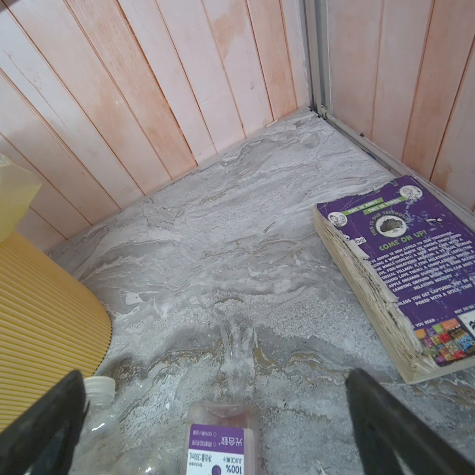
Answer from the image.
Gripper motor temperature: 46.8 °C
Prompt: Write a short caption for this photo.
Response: A worn book and a few containers sit on a grey marbled surface beside wood-panel walls.

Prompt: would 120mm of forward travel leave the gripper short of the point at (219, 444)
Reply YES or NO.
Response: NO

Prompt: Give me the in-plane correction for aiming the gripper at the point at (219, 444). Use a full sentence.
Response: Depth aside, aligning with the point at (219, 444) needs a move of 7mm to the right and 173mm down.

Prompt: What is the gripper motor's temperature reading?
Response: 46.8 °C

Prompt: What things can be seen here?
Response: There is a thick worn book, a yellow ribbed container, a clear bottle with a white cap, a clear item with a purple and white label, and two dark gripper fingers.

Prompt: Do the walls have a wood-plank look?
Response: Yes, the walls look like pinkish wooden planks.

